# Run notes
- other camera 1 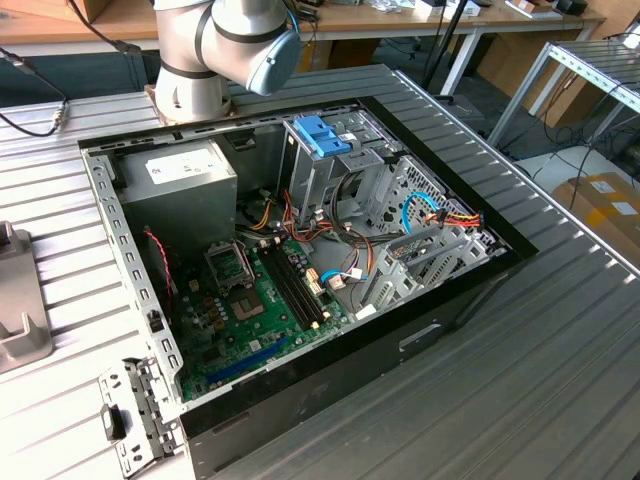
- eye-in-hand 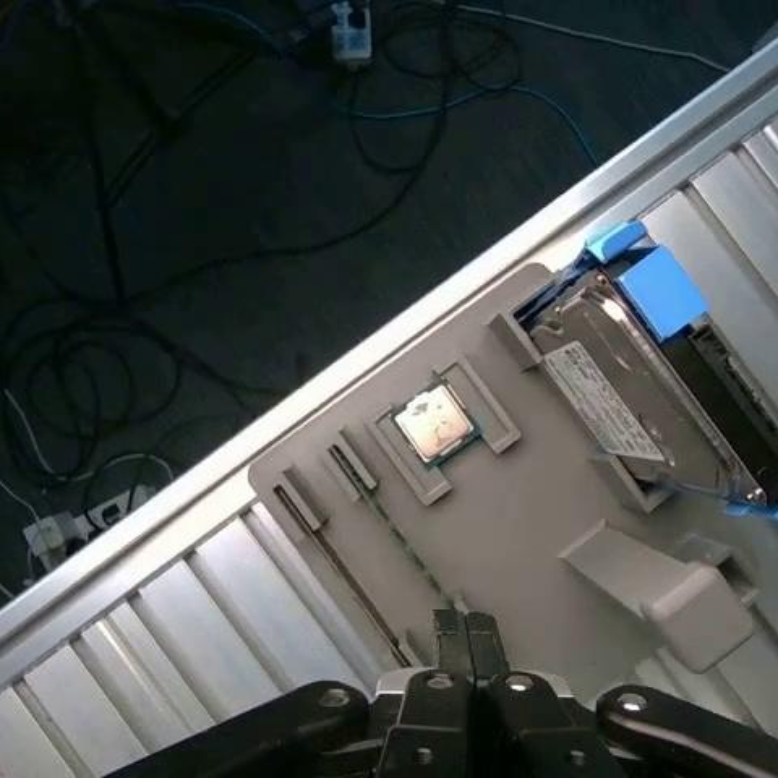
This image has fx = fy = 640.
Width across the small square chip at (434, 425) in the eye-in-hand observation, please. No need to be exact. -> 36 millimeters
